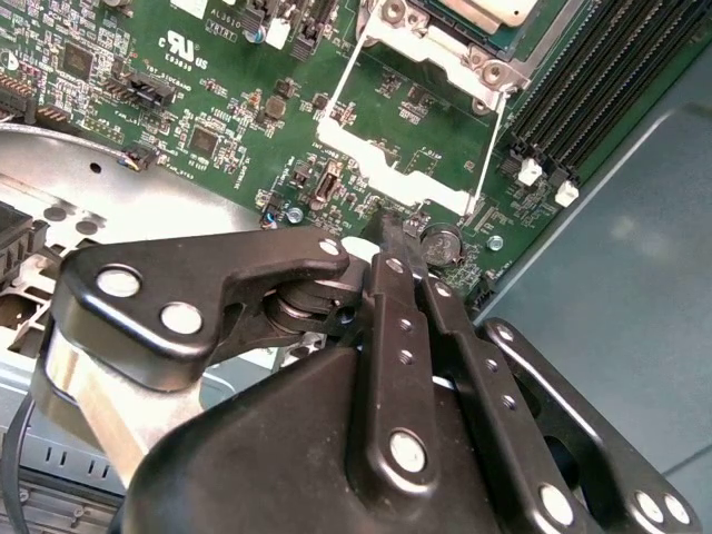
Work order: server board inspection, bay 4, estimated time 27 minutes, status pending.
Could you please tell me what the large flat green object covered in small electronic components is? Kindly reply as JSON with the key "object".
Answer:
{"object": "circuit board"}
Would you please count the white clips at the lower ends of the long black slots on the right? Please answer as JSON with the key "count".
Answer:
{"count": 2}
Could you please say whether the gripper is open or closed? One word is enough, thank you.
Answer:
Closed
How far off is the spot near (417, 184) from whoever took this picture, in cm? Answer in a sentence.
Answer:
Its depth is about 20.0 cm.
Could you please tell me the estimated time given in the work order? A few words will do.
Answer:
27 minutes
